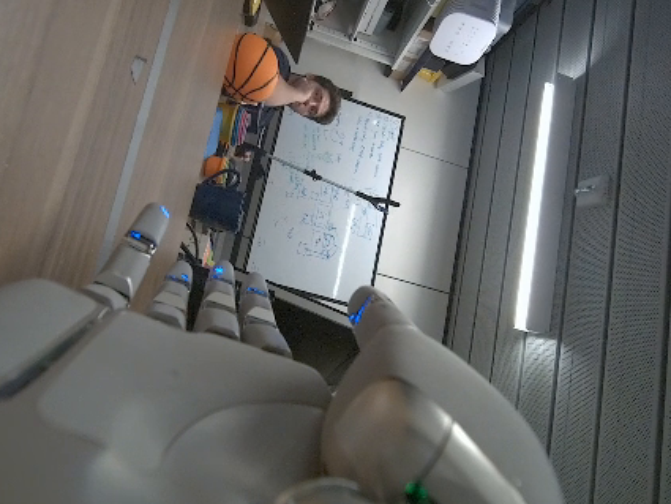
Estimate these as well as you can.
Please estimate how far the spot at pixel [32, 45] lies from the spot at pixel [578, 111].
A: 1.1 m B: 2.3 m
B
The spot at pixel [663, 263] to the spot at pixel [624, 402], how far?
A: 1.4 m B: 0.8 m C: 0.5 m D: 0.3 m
C
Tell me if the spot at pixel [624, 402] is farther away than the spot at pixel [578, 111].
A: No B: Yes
A
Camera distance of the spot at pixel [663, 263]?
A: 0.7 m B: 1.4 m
B
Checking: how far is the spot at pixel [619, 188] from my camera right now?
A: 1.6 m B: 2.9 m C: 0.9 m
A
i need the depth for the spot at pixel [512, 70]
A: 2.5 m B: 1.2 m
A
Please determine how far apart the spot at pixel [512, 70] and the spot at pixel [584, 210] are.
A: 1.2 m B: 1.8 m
A
